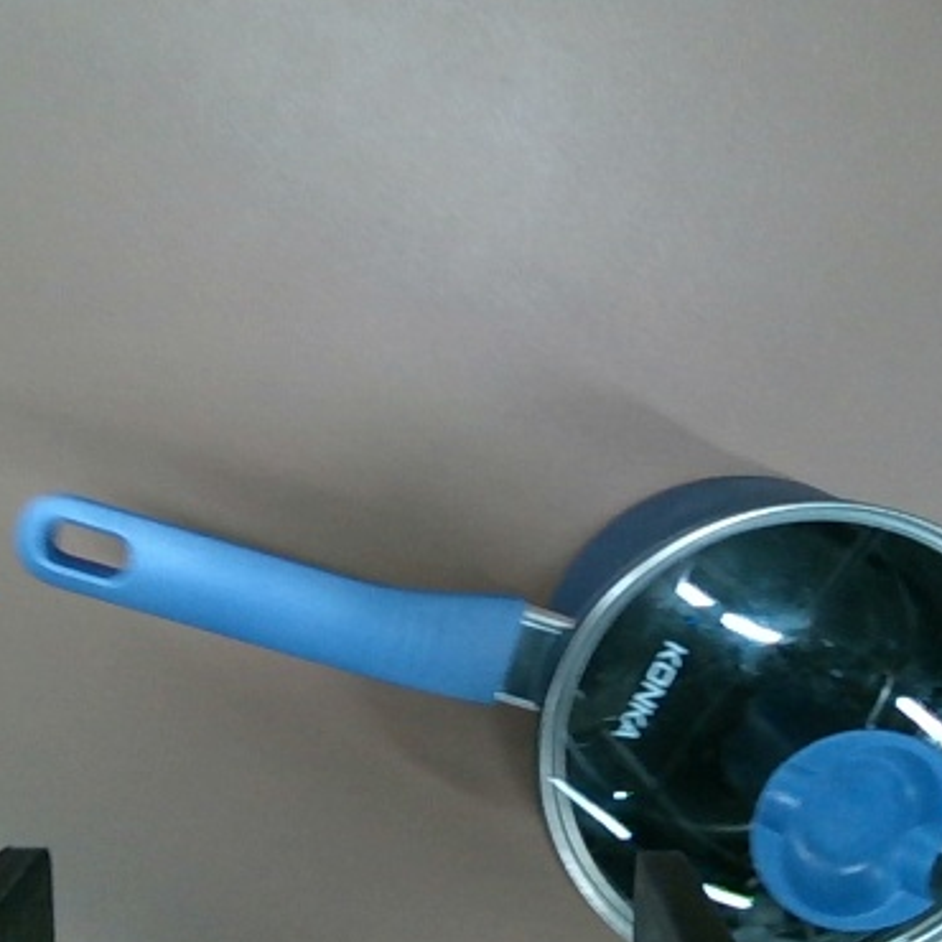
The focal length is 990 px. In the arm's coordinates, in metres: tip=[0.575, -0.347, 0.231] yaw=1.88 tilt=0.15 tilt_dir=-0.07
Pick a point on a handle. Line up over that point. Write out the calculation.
Handle: at (421, 640)
Spot straight below the gripper: (403, 584)
Gap right in the picture ~ 0.005 m
Gap up in the picture ~ -0.016 m
Picture right, in the arm's axes = (cos(yaw), sin(yaw)) = (cos(1.88), sin(1.88)) = (-0.304, 0.953)
Picture up, in the arm's axes = (-sin(yaw), cos(yaw)) = (-0.953, -0.304)
Move = gap right * picture right + gap up * picture up = 0.005 * (-0.304, 0.953) + (-0.016) * (-0.953, -0.304) = (0.014, 0.010) m
Goal = tip + move = (0.575, -0.347) + (0.014, 0.010) = (0.589, -0.337) m
Length of the move = sqrt(0.014**2 + 0.010**2) = 0.017 m
Lined up before the move (within 0.02 m)? 0.017 < 0.02, so yes
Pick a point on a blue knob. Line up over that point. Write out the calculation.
Blue knob: at (856, 815)
Spot straight below the gripper: (403, 584)
Gap right in the picture ~ 0.130 m
Gap up in the picture ~ -0.056 m
Picture right, in the arm's axes = (cos(yaw), sin(yaw)) = (cos(1.88), sin(1.88)) = (-0.304, 0.953)
Picture up, in the arm's axes = (-sin(yaw), cos(yaw)) = (-0.953, -0.304)
Move = gap right * picture right + gap up * picture up = 0.130 * (-0.304, 0.953) + (-0.056) * (-0.953, -0.304) = (0.014, 0.141) m
Goal = tip + move = (0.575, -0.347) + (0.014, 0.141) = (0.589, -0.206) m
Length of the move = sqrt(0.014**2 + 0.141**2) = 0.142 m
Lined up before the move (within 0.02 m)? 0.142 >= 0.02, so no
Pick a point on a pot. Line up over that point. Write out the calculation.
Pot: at (795, 688)
Spot straight below the gripper: (403, 584)
Gap right in the picture ~ 0.124 m
Gap up in the picture ~ -0.034 m
Picture right, in the arm's axes = (cos(yaw), sin(yaw)) = (cos(1.88), sin(1.88)) = (-0.304, 0.953)
Picture up, in the arm's axes = (-sin(yaw), cos(yaw)) = (-0.953, -0.304)
Move = gap right * picture right + gap up * picture up = 0.124 * (-0.304, 0.953) + (-0.034) * (-0.953, -0.304) = (-0.005, 0.129) m
Goal = tip + move = (0.575, -0.347) + (-0.005, 0.129) = (0.570, -0.218) m
Length of the move = sqrt((-0.005)**2 + 0.129**2) = 0.129 m
Lined up before the move (within 0.02 m)? 0.129 >= 0.02, so no
